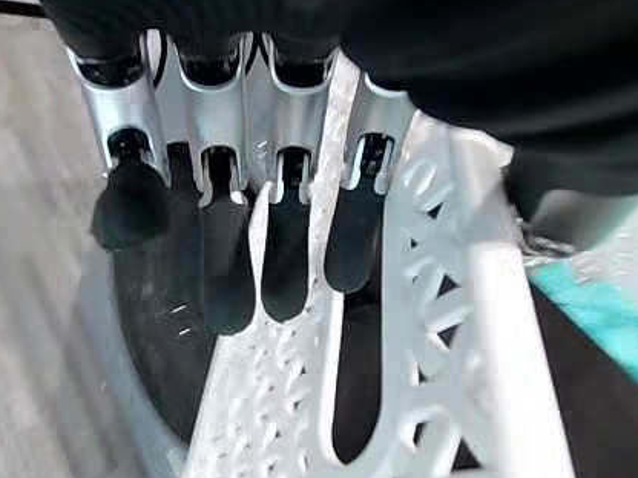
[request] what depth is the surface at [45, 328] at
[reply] 82.2 centimetres.
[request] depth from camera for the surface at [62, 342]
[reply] 82.4 centimetres.
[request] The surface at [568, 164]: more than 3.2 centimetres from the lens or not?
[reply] Yes.
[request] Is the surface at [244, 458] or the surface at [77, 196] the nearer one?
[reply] The surface at [244, 458].
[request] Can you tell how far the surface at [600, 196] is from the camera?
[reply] 8.3 centimetres.
